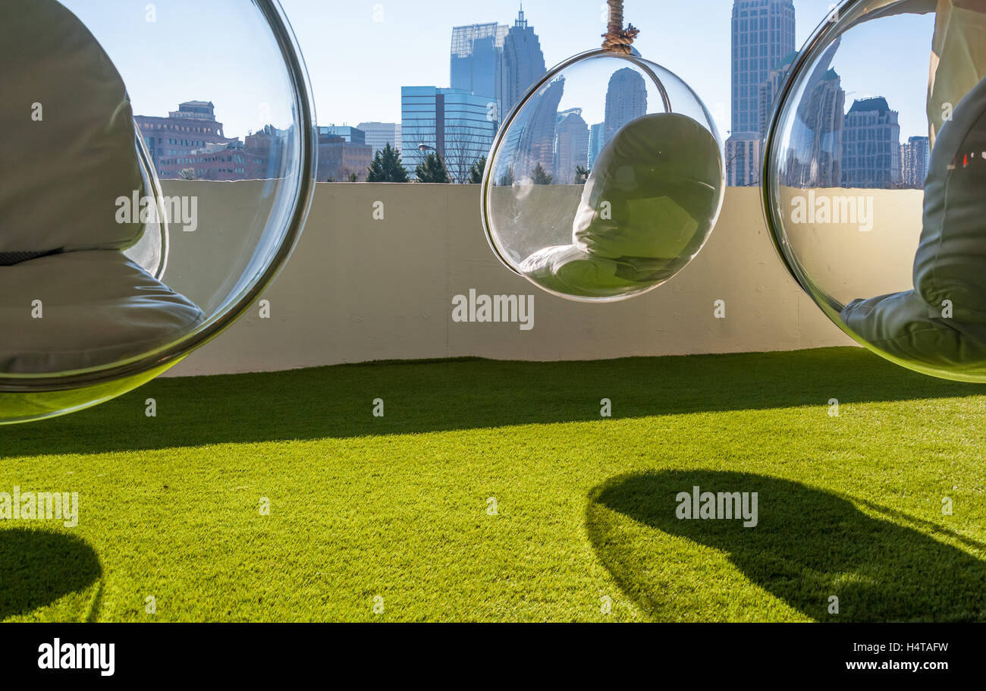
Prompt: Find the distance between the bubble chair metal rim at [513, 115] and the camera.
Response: 424.1 cm or so.

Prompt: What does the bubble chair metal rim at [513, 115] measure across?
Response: Close to 98.0 cm.

